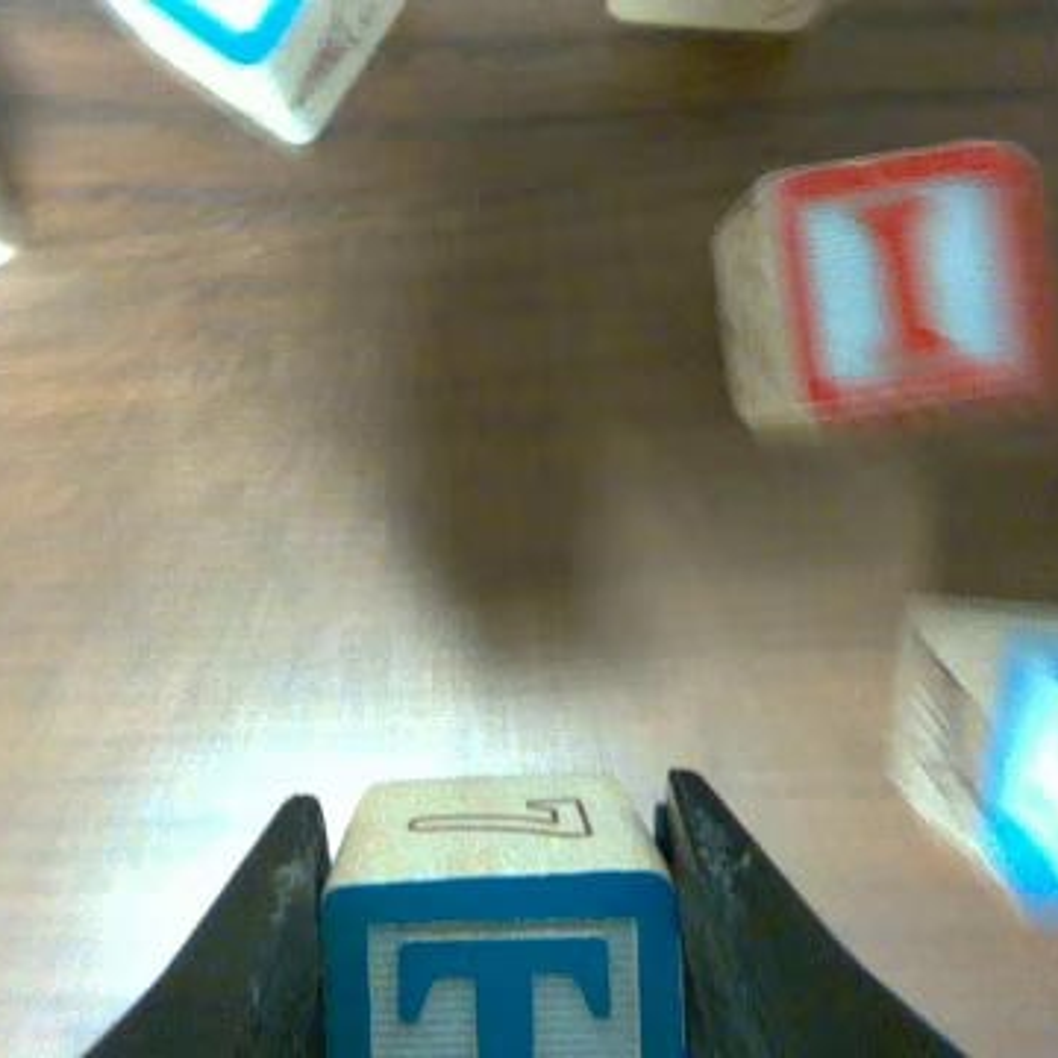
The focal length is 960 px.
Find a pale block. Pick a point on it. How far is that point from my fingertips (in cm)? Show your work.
Where the fingertips would meet: at (468, 874), depth: about 9.5 cm
Pale block: at (501, 930), depth: about 7.2 cm
Ahead = object depth - fingertip depth = 7.2 - 9.5 = -2.3 cm
Right of the fingertips: about 0.3 cm
Down from the fingertips: about -0.4 cm
Distance = sqrt(ahead^2 + right^2 + down^2) = sqrt((-2.3)^2 + 0.3^2 + (-0.4)^2) = 2.4 cm
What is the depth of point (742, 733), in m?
0.151
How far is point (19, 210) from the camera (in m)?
0.149
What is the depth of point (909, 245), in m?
0.115
